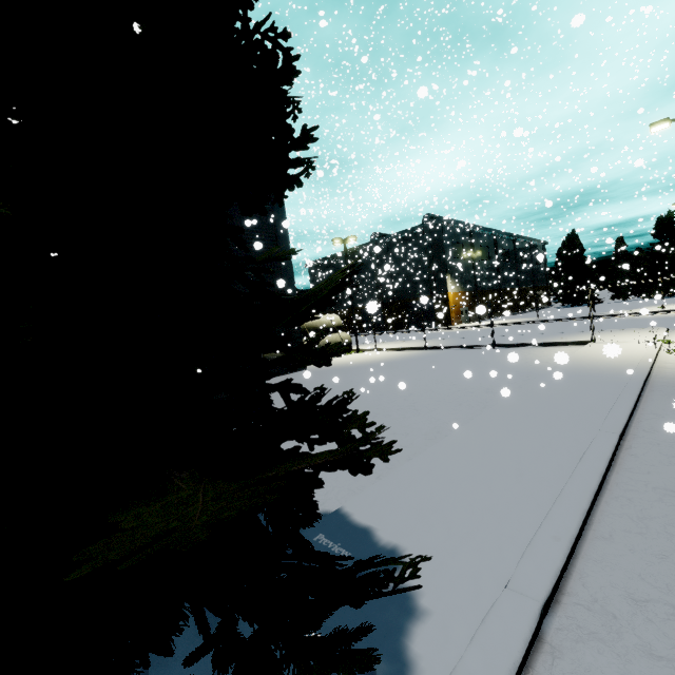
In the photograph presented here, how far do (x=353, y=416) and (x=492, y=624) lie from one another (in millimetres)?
2237

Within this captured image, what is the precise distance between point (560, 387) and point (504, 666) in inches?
377

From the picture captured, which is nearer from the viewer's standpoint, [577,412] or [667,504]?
[667,504]

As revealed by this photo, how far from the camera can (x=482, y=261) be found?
2322 inches

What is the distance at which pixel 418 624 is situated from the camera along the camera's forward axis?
3.12 m

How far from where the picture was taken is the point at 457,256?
52906 millimetres

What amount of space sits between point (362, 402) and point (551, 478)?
7379mm

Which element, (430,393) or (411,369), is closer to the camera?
(430,393)

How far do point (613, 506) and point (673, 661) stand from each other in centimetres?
230

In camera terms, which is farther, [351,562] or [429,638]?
[351,562]

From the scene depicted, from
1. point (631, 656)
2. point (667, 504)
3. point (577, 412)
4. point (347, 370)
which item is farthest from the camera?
point (347, 370)

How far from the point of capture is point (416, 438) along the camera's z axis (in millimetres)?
8141

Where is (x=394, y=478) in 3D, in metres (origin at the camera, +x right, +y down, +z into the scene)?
(1.02, 2.50, 5.98)

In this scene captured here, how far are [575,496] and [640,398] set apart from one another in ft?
20.9

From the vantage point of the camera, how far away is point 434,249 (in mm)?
50562

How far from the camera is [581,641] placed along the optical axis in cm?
293

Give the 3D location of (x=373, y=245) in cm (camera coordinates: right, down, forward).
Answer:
(606, -1536, 5619)

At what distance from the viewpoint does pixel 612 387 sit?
382 inches

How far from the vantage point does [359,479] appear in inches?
253

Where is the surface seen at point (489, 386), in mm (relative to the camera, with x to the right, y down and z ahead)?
(5518, 1776, 12219)

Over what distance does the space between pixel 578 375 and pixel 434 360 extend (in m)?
8.99

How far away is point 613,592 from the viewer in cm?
337

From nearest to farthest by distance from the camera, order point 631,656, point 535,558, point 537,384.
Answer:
point 631,656 < point 535,558 < point 537,384
